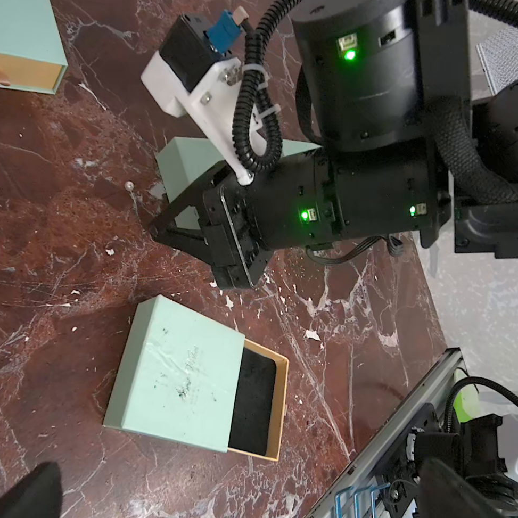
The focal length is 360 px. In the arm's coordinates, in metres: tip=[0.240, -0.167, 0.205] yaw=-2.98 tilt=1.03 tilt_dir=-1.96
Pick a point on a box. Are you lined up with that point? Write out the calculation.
Box: pixel (200, 384)
Going straight down, the gripper lands at: (43, 446)
Offset right in the picture ≈ 0.095 m
Offset up in the picture ≈ 0.038 m
Picture right, in the arm's axes = (cos(yaw), sin(yaw)) = (cos(-2.98), sin(-2.98)) = (-0.987, -0.161)
Picture up, in the arm's axes = (-sin(yaw), cos(yaw)) = (0.161, -0.987)
Move = offset right · picture right + offset up · picture up = 0.095 · (-0.987, -0.161) + 0.038 · (0.161, -0.987) = (-0.088, -0.053) m
New position = tip + move = (0.240, -0.167) + (-0.088, -0.053) = (0.152, -0.220) m
Length of the move = √((-0.088)² + (-0.053)²) = 0.103 m
Lined up (within 0.02 m)? 0.103 ≥ 0.02, so no
